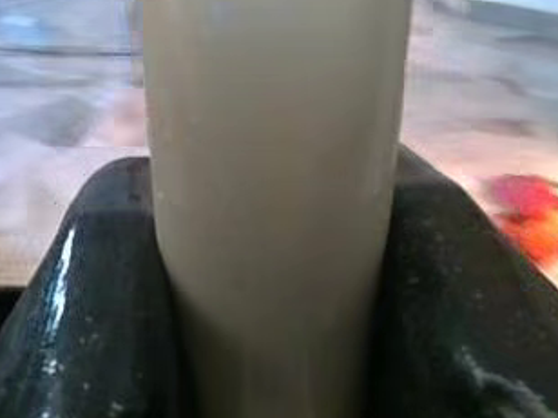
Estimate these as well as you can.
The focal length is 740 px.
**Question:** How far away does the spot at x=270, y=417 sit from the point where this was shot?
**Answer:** 2.8 inches

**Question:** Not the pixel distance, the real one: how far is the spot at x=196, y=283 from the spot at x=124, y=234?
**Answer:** 0.4 inches

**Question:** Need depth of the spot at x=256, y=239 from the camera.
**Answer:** 2.4 inches

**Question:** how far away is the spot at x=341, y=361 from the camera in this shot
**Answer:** 2.7 inches

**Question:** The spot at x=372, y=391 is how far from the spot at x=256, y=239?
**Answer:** 0.8 inches

